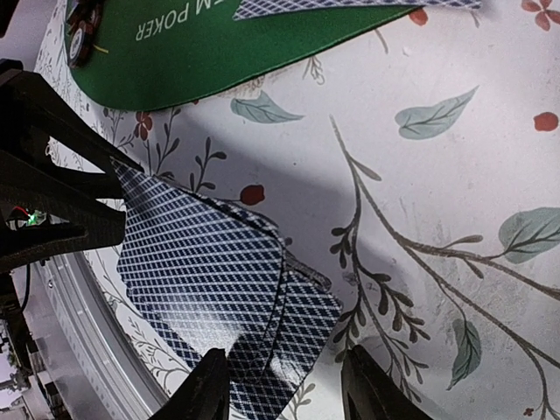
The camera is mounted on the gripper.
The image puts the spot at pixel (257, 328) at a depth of 91 mm.
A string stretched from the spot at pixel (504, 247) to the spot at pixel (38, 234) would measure 165 mm.
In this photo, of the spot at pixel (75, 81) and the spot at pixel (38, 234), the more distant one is the spot at pixel (75, 81).
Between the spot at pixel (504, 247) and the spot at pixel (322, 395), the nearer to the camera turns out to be the spot at pixel (504, 247).
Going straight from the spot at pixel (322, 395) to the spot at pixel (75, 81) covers 274 mm.
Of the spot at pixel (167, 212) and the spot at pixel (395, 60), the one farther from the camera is the spot at pixel (167, 212).
